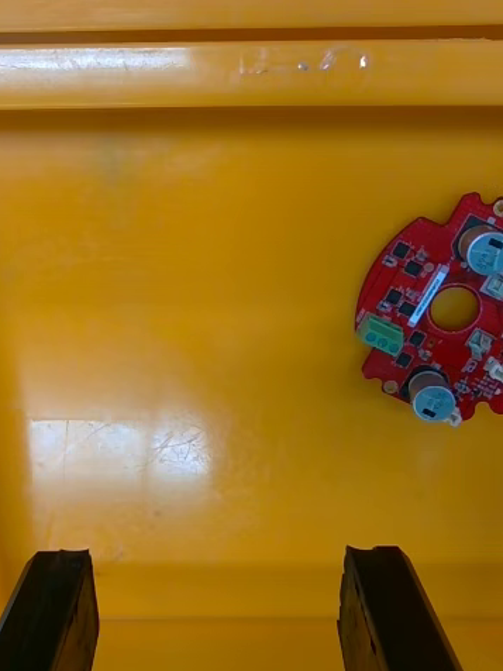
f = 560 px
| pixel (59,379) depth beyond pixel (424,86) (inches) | 4 |
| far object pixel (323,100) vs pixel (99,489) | pixel (99,489) |
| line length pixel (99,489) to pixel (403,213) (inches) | 7 |
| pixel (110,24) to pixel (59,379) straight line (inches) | 6 |
